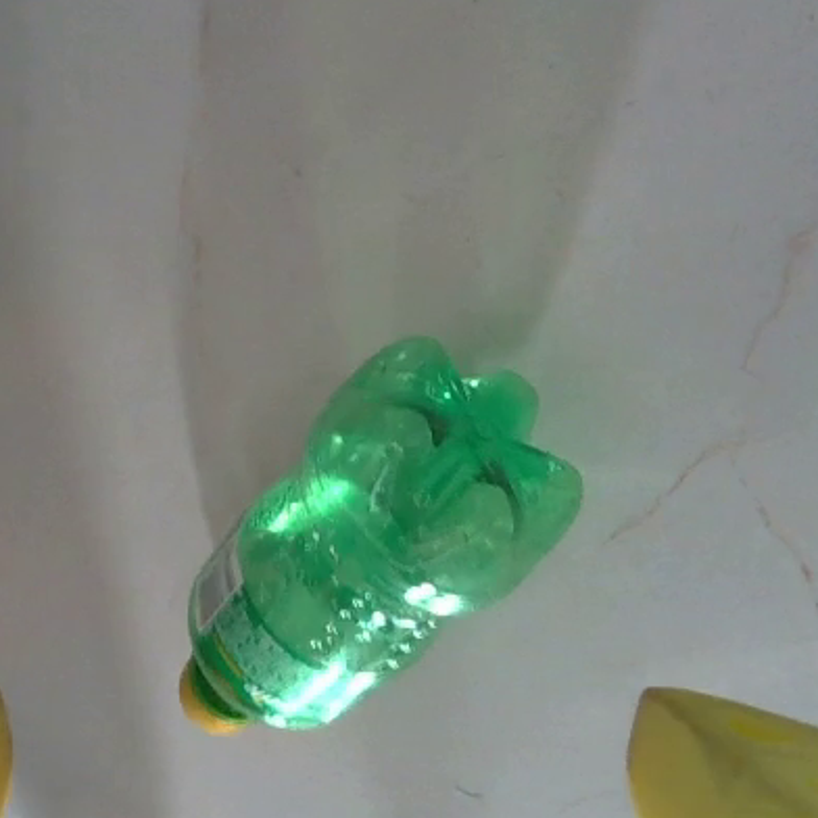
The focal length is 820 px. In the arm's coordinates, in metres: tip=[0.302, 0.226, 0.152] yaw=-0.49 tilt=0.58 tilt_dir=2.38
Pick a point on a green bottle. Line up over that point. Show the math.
Green bottle: pixel (418, 510)
Where the gripper would land: (612, 424)
Offset right in the image ≈ -0.025 m
Offset up in the image ≈ -0.008 m
Image right, in the arm's axes = (cos(yaw), sin(yaw)) = (cos(-0.49), sin(-0.49)) = (0.882, -0.471)
Image up, in the arm's axes = (-sin(yaw), cos(yaw)) = (0.471, 0.882)
Move = offset right * image right + offset up * image up = -0.025 * (0.882, -0.471) + (-0.008) * (0.471, 0.882) = (-0.026, 0.005) m
Target = tip + move = (0.302, 0.226) + (-0.026, 0.005) = (0.276, 0.231) m
Distance to move = sqrt((-0.026)^2 + 0.005^2) = 0.026 m
Lined up already (within 0.02 m)? 0.026 >= 0.02, so no
